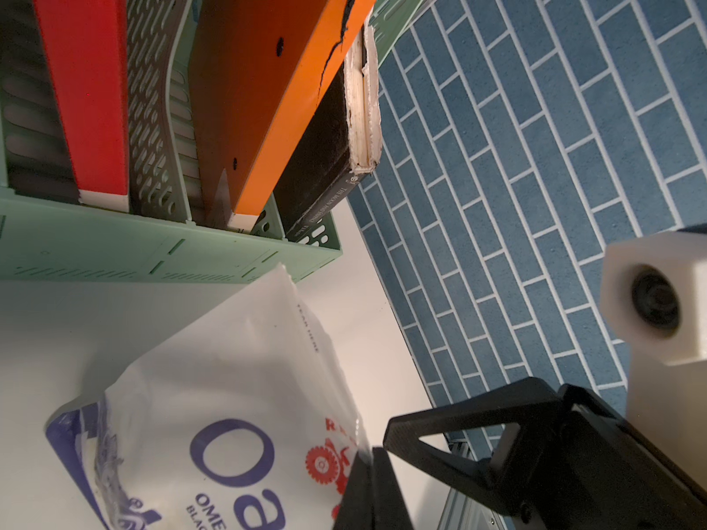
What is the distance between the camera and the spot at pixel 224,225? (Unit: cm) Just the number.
23.6

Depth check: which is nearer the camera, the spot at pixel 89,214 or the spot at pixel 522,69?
spot at pixel 89,214

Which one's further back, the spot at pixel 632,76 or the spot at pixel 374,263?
spot at pixel 374,263

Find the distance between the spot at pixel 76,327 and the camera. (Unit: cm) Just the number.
21.2

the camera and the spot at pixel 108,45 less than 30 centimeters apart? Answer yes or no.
yes

